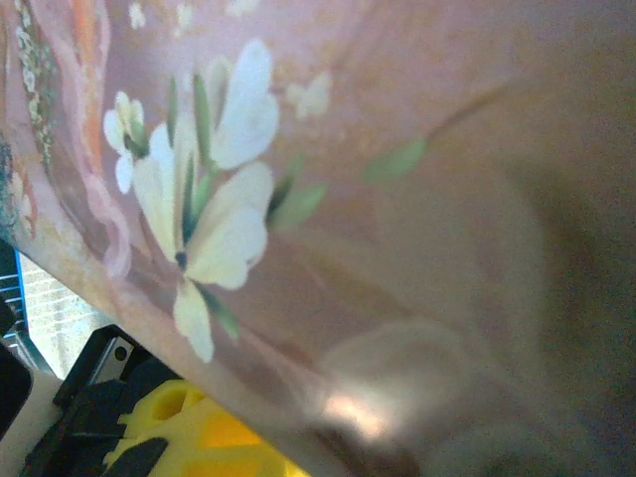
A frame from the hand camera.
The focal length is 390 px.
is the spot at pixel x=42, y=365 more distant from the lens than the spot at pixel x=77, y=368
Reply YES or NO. YES
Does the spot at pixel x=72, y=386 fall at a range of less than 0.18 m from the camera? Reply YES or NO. YES
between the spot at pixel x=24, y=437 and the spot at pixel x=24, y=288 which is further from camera the spot at pixel x=24, y=288
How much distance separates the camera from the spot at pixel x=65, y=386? 0.138 m
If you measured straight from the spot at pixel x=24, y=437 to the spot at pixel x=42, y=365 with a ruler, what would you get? 0.418 m
